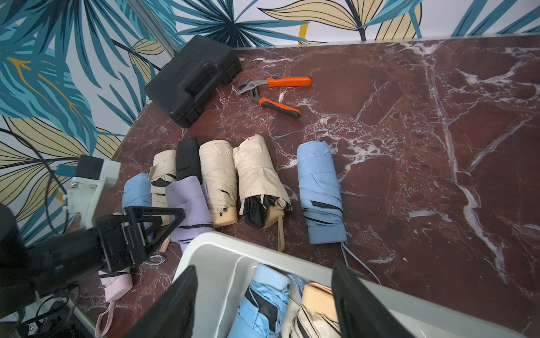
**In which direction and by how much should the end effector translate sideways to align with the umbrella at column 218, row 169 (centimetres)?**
left 9.5 cm

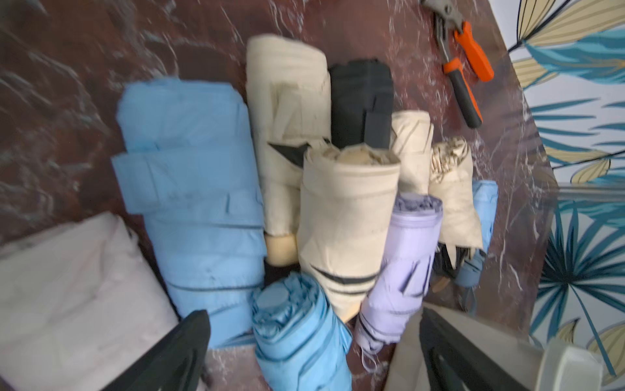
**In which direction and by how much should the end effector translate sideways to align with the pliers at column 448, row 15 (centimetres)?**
right 18.5 cm

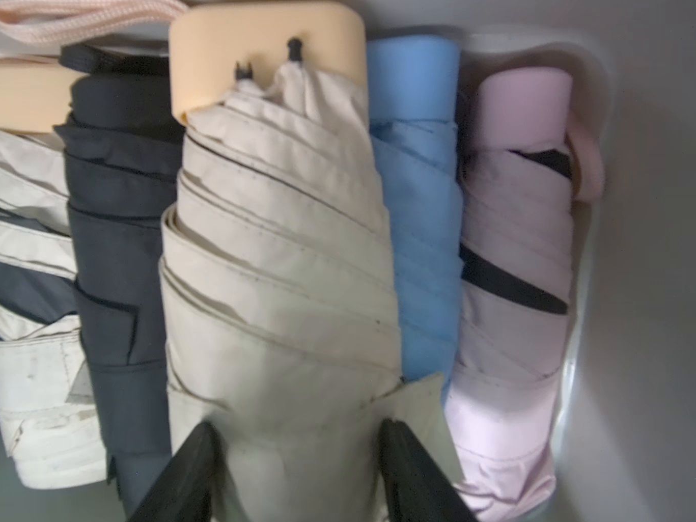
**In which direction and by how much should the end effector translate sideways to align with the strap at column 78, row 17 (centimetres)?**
left 6.3 cm

